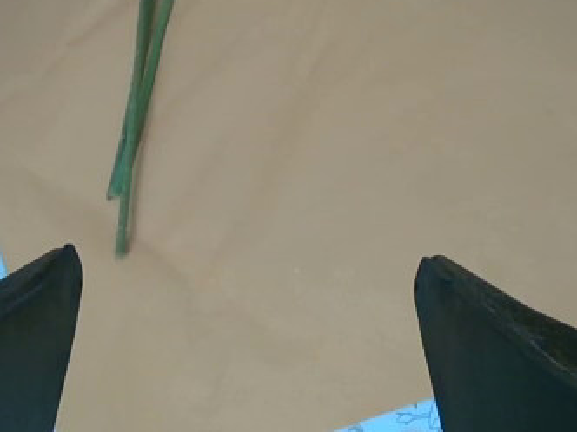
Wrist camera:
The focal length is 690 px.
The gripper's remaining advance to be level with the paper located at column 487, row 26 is 161 millimeters.
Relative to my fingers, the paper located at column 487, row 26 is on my right.
